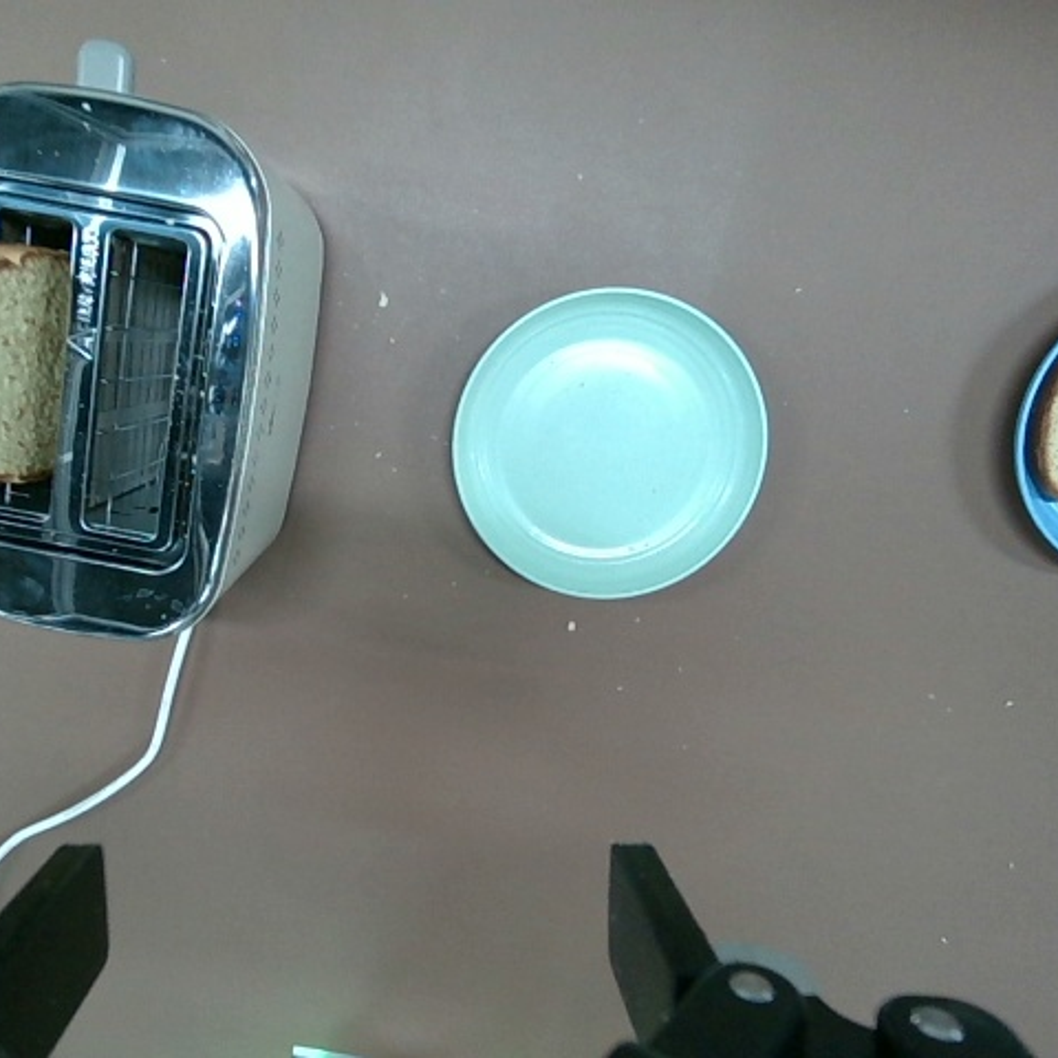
To group a napkin with the toaster, which side of the photo, right or left, should it be placed on?
a) right
b) left

b) left

To approach the toaster, should a gripper at the image's centre head right or left in the picture?
a) left
b) right

a) left

